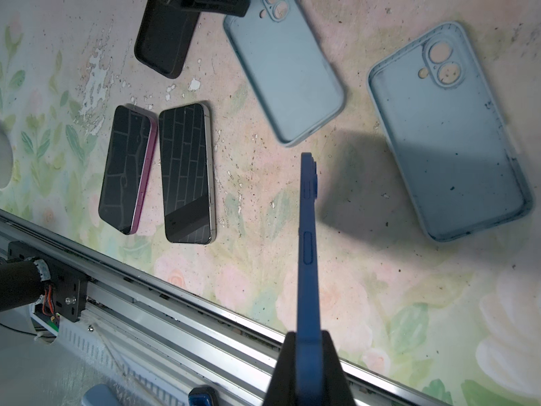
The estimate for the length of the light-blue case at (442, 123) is 0.15 metres.
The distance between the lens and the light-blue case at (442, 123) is 0.18 metres.
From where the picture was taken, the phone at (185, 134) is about 0.26 metres away.
